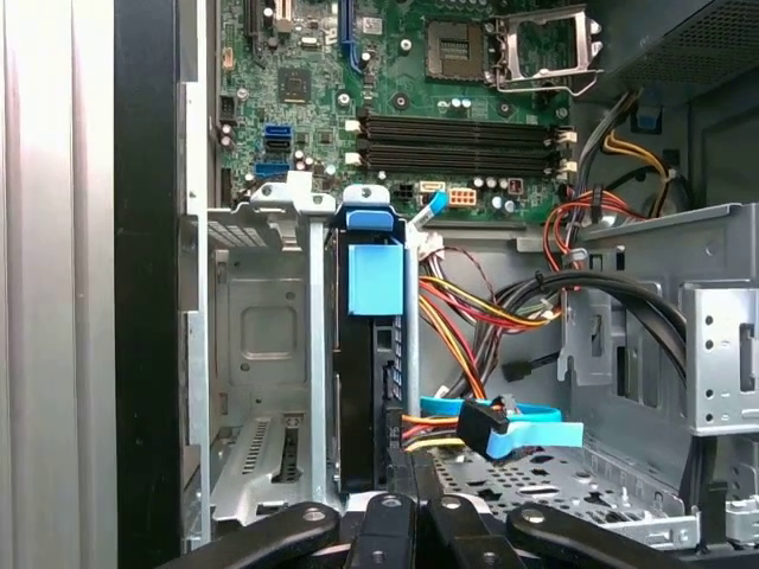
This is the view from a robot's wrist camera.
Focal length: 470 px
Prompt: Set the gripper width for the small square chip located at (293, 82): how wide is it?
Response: About 0.8 inches

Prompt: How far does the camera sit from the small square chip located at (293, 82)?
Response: About 12.0 inches

